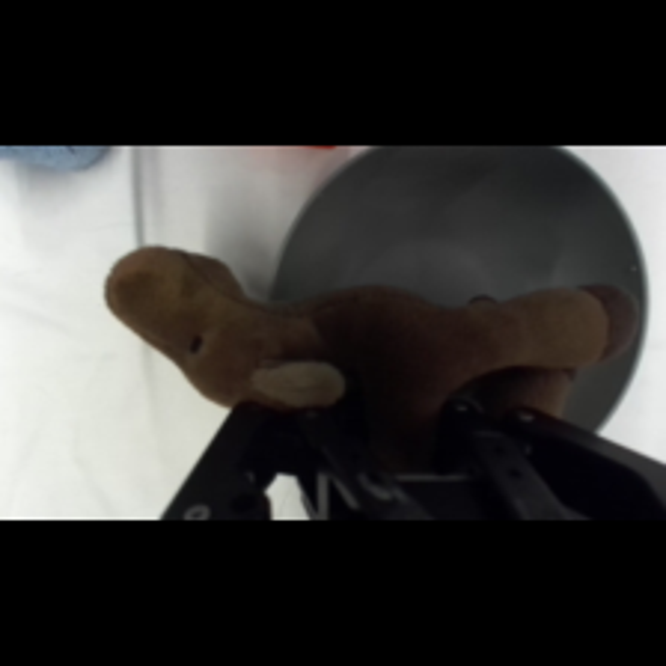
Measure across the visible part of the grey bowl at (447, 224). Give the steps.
True span ≈ 16.1 cm
Edge pixels: (305, 213), (636, 243)
Span in the image = √((636 - 305)² + (243 - 213)²) = 332 px
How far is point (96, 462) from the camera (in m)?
0.236
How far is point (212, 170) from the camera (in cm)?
21.5
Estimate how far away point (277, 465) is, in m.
0.111
